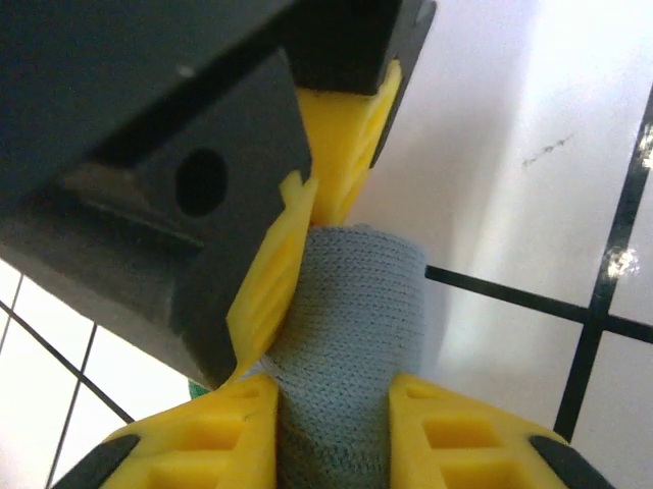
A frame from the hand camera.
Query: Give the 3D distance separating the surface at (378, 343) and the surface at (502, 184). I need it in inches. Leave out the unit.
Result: 2.4
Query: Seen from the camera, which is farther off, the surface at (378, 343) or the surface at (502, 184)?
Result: surface at (502, 184)
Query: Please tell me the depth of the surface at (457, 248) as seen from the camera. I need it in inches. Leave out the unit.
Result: 4.4
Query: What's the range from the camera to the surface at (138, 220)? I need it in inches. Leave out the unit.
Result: 1.6
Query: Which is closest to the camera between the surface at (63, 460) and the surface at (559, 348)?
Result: surface at (559, 348)
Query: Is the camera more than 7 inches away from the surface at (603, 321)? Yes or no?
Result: No
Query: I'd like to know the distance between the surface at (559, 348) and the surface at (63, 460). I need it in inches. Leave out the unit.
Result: 9.0
